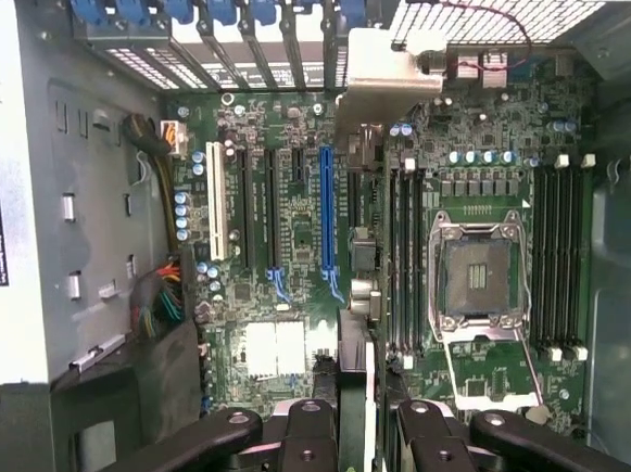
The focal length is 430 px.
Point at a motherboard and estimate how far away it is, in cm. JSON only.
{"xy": [444, 236], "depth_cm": 32.6}
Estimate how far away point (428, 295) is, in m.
0.334
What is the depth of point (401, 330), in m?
0.333
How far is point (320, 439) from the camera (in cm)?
9.0
